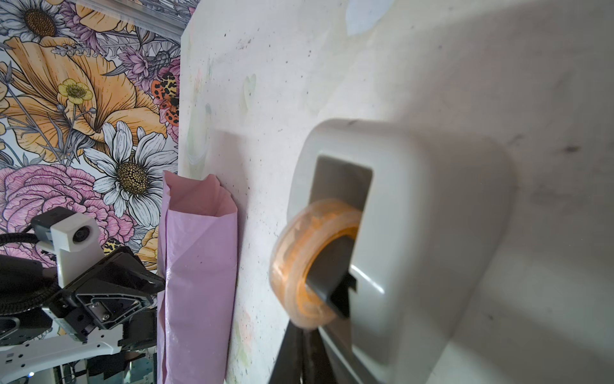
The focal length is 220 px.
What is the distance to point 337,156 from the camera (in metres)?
0.06

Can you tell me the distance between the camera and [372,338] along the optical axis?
0.204 feet

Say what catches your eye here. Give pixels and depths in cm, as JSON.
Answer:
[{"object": "grey tape dispenser", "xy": [415, 233], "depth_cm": 4.8}, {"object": "orange tape roll", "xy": [299, 266], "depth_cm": 6.6}]

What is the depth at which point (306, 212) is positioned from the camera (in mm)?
71

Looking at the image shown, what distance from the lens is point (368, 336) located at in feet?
0.21

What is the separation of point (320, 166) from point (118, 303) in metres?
0.35

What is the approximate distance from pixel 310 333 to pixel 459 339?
0.186 ft

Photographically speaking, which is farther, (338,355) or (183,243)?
(183,243)

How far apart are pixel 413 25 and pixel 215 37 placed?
1.166ft

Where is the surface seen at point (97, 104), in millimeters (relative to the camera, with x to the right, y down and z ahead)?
(-600, -275, 633)

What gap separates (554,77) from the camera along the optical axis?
0.06m

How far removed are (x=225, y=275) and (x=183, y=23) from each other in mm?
762

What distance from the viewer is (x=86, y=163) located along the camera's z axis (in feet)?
2.15

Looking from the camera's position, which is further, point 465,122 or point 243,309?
point 243,309

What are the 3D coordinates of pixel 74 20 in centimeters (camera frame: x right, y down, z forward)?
(-59.3, -45.2, 56.4)

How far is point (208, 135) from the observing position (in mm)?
388

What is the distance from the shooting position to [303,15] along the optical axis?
0.516 ft

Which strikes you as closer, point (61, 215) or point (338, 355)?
point (338, 355)
